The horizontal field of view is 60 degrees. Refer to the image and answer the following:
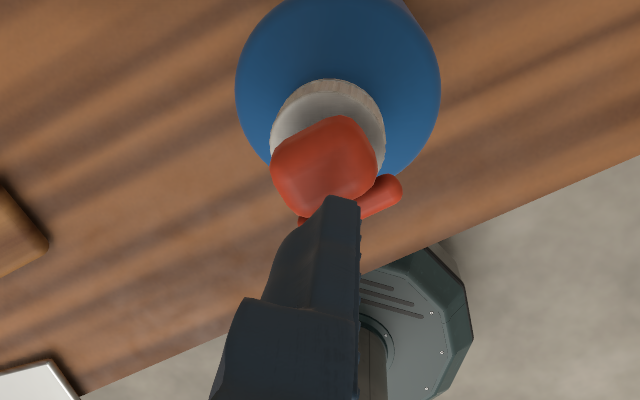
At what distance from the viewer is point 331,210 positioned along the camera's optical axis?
5.25 inches

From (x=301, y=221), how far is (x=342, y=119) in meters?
0.035

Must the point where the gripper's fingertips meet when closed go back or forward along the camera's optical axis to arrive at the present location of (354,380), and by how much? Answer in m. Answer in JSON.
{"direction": "back", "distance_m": 0.065}

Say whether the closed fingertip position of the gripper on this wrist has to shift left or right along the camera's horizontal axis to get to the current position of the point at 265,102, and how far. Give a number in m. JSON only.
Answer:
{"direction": "left", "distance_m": 0.029}

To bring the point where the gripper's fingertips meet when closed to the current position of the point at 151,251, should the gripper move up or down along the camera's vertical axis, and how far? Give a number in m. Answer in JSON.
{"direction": "down", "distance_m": 0.028}

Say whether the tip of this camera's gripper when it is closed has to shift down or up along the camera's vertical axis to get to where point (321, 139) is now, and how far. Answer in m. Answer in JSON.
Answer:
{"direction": "up", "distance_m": 0.031}

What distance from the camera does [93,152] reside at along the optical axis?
428mm

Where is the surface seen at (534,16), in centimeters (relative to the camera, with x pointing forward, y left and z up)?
(36.5, -14.0, 12.0)

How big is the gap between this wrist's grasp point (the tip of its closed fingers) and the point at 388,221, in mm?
288

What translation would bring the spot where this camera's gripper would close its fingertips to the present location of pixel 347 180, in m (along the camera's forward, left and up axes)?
(0.006, 0.000, 0.020)

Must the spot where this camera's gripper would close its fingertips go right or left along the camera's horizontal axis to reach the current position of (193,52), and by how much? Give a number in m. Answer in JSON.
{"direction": "left", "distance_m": 0.096}

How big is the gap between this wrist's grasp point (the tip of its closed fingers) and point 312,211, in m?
0.019

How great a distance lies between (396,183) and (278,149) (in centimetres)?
3.6

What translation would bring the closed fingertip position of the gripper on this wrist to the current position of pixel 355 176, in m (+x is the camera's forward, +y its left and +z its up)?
(0.006, -0.003, 0.021)

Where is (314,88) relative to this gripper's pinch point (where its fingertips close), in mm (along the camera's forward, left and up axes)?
(27, 9, 50)

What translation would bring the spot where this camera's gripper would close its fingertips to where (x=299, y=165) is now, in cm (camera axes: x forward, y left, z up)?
(0.6, 1.3, 2.4)

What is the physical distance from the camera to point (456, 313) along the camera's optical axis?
3.743 feet

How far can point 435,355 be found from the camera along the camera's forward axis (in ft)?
3.790

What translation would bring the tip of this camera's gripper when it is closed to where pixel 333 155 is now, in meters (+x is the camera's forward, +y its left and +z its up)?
(0.003, 0.004, 0.027)

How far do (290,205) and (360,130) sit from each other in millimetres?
30
